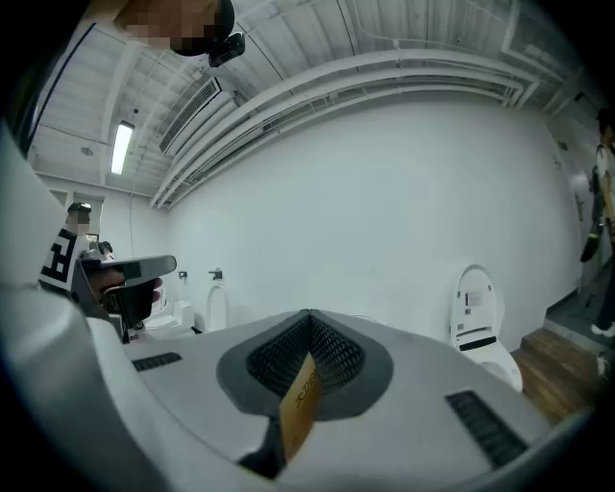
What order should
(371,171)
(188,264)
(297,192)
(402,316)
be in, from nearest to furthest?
(402,316), (371,171), (297,192), (188,264)

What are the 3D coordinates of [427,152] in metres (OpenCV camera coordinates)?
(0.928, -0.710, 0.840)

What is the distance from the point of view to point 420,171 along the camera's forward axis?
2.860 ft

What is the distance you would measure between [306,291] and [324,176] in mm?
1007

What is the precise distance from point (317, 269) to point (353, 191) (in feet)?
2.256

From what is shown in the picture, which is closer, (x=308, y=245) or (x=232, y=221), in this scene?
(x=308, y=245)

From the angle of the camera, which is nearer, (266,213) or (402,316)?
(402,316)

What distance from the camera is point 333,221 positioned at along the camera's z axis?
1.137m

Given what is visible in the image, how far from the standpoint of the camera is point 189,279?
6.932 ft

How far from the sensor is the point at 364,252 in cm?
103.4

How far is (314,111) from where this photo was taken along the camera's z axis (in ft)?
3.717

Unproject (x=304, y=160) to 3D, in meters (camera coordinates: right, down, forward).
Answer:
(-0.045, -0.776, 1.271)

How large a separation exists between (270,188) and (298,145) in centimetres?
52.8

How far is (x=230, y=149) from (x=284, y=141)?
0.783 meters

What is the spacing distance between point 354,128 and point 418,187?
0.772 m

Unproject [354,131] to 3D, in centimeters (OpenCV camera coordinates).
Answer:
(40.4, -99.9, 108.1)

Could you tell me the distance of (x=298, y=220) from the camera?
49.92 inches

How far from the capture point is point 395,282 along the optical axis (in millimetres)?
932

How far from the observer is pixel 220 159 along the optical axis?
5.557ft

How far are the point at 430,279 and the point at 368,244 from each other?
1.695ft

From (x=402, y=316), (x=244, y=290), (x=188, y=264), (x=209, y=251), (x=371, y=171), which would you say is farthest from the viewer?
(x=188, y=264)

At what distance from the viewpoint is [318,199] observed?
3.932ft
